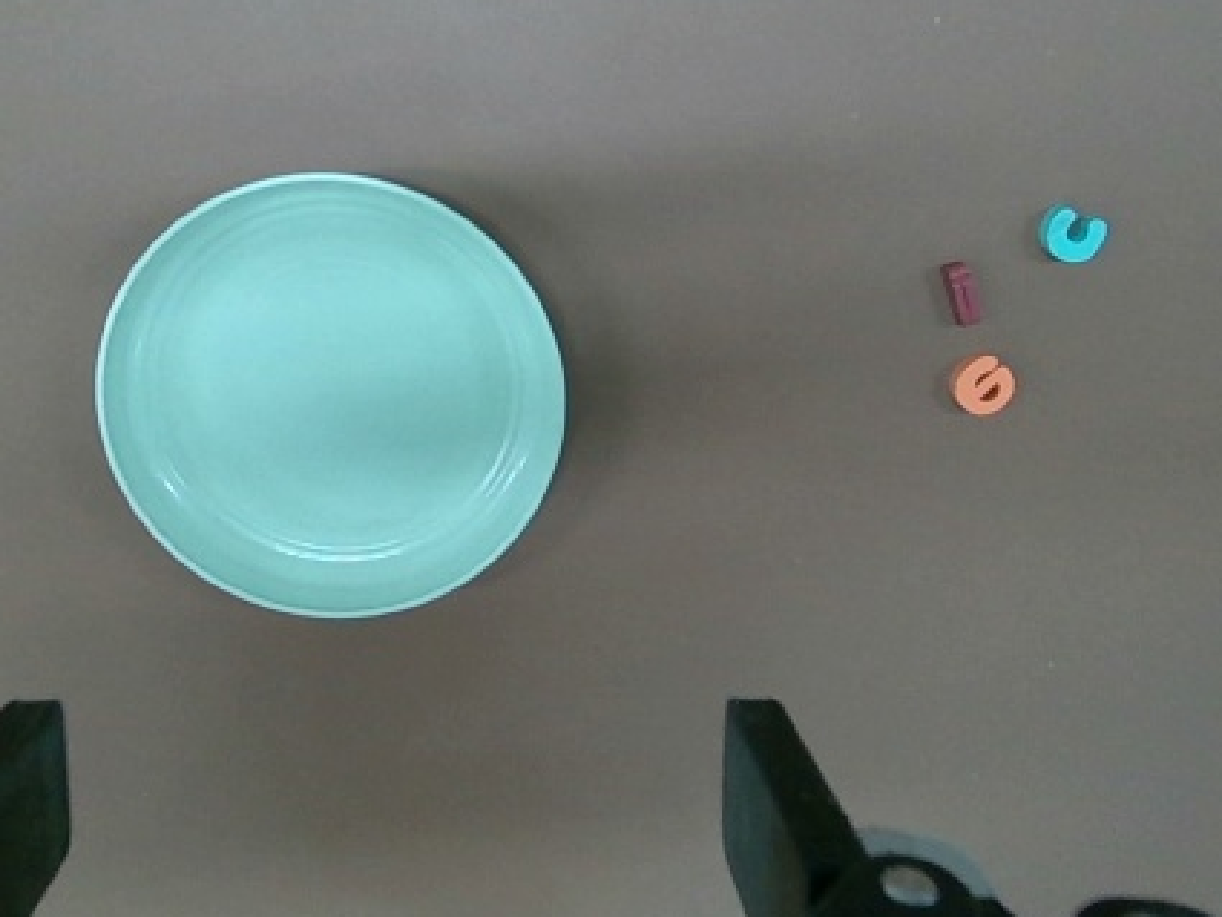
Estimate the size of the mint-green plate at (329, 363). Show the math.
True size ≈ 19.7 cm
Edge pixels: (99, 395), (564, 395)
Size in pixels = 564 - 99 = 465 px
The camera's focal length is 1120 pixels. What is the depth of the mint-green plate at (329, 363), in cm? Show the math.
Depth = focal length * true size / size in pixels = 1120 * 19.7 / 465 = 47.4 cm
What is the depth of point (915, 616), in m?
0.517
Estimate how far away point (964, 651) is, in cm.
52.1
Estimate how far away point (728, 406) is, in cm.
49.4
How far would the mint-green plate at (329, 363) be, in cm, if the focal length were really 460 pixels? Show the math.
Depth = focal length * true size / size in pixels = 460 * 19.7 / 465 = 19.5 cm
